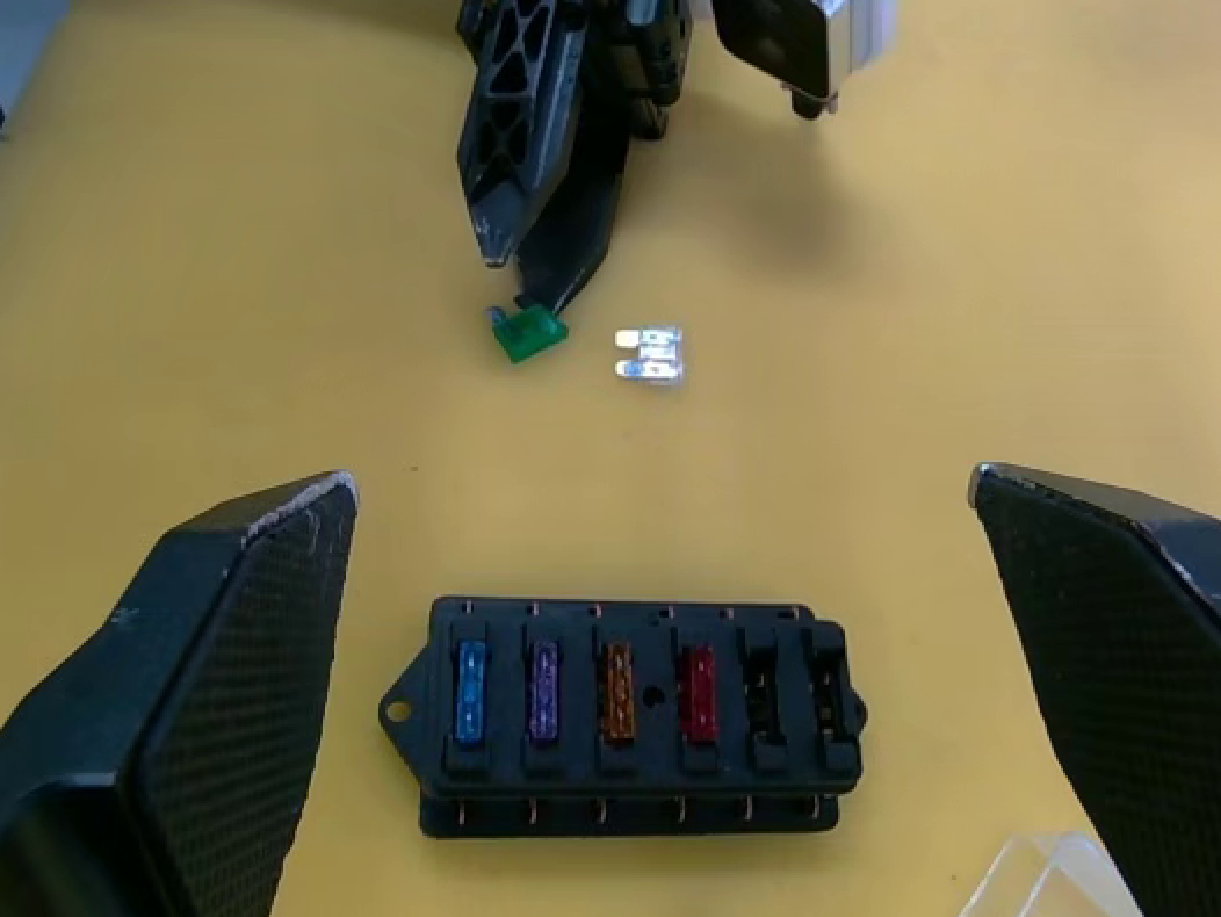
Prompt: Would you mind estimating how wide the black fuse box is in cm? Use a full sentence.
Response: The real-world width of the black fuse box is close to 4.8 cm.

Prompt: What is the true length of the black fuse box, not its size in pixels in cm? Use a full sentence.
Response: Along its longest axis, the black fuse box measures 10.4 cm.

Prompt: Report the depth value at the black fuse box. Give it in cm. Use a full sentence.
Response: From the lens, the black fuse box is about 18.6 cm away.

